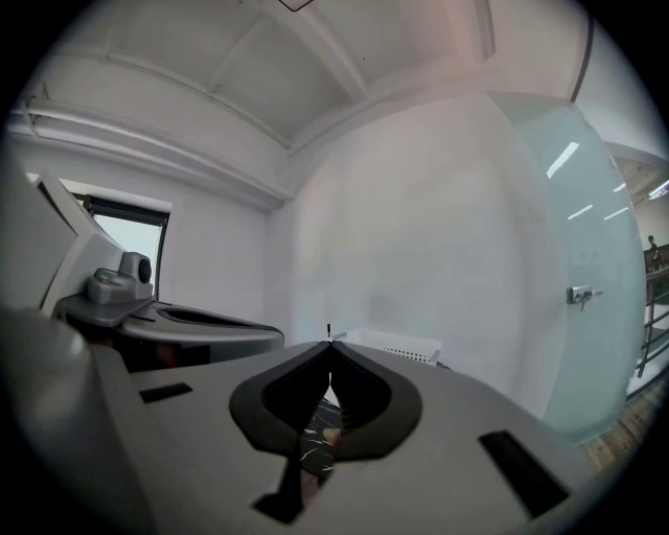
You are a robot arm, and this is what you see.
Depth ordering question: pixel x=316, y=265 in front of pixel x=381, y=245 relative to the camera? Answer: No.
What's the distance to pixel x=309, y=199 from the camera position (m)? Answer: 1.42 m.
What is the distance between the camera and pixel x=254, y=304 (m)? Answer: 1.62 m.
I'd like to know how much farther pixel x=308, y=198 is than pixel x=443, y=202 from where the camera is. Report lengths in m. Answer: 0.64 m.
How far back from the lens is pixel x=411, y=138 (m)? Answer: 0.90 m.
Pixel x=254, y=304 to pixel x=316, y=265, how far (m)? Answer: 0.92 m.
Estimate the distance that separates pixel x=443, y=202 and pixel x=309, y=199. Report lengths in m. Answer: 1.11 m.
